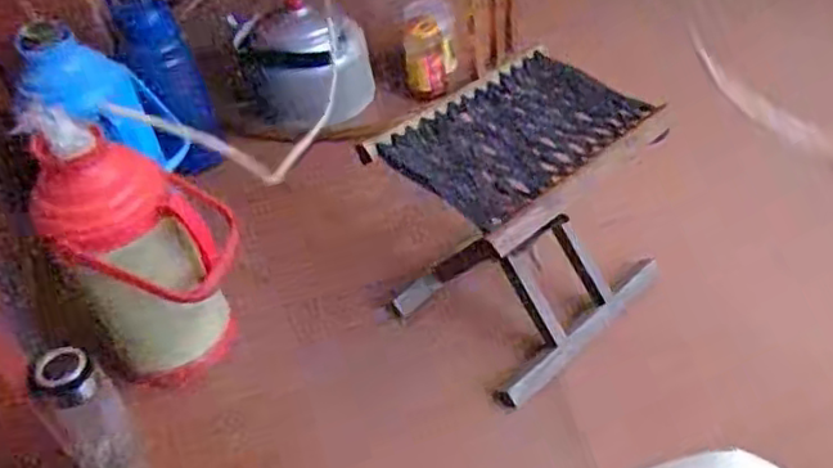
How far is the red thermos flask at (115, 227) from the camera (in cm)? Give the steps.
Opposite edges: (39, 105), (210, 364)
Physical size ≈ 39.4 cm
Size in pixels = √((210 − 39)² + (364 − 105)²) = 310 px
Focal length ≈ 790 px
Depth = focal length × physical size / size in pixels = 790 × 39.4 / 310 = 100.4 cm
